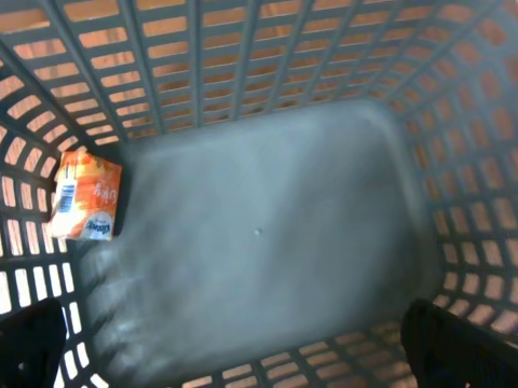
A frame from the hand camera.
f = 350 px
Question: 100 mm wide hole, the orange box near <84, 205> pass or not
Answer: Yes

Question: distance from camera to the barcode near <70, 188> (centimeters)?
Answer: Its depth is about 29.9 cm.

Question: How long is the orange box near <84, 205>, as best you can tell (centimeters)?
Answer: Somewhere around 7.3 cm.

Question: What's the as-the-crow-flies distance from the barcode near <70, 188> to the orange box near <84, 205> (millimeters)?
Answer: That's roughly 19 mm.

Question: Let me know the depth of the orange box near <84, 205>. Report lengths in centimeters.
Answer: Somewhere near 30.1 cm.

